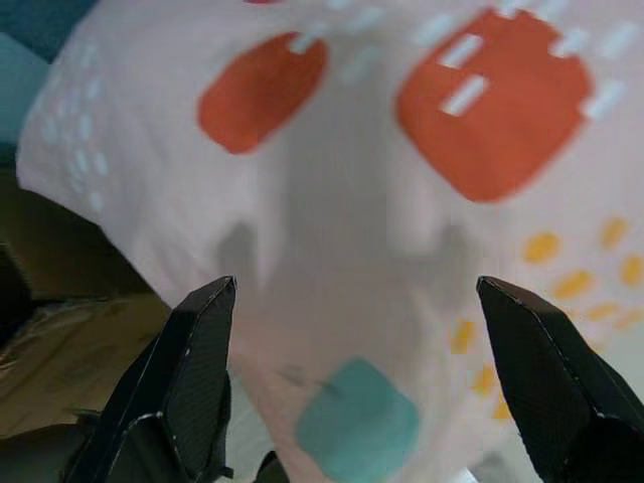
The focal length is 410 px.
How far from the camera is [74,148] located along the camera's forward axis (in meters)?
0.25

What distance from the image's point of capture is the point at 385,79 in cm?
16.1

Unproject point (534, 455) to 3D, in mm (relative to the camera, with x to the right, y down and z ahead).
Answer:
(44, 46, 84)

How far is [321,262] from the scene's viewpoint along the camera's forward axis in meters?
0.17

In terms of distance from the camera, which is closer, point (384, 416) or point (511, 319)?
point (511, 319)

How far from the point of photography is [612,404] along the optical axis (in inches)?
2.63

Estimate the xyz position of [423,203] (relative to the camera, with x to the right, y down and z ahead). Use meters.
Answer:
(0.041, -0.013, 0.163)

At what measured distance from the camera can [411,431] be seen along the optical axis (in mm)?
186

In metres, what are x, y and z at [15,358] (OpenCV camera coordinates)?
(-0.341, 0.136, 0.449)

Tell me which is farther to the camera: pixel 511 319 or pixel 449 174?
pixel 449 174

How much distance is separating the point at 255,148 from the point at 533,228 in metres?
0.12

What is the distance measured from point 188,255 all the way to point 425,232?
11.1cm

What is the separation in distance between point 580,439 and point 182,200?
0.17 metres

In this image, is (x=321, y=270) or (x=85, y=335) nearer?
(x=321, y=270)

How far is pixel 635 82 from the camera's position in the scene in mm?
162

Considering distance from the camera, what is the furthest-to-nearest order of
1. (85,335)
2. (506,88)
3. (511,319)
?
1. (85,335)
2. (506,88)
3. (511,319)

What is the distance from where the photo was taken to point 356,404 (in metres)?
0.19

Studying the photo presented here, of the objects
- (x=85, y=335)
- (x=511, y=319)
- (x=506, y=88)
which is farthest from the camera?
(x=85, y=335)

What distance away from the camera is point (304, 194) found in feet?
0.55

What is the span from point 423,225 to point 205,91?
0.376 ft

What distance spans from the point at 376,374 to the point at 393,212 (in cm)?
7.5

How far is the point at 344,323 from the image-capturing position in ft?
0.59

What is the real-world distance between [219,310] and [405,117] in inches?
4.19
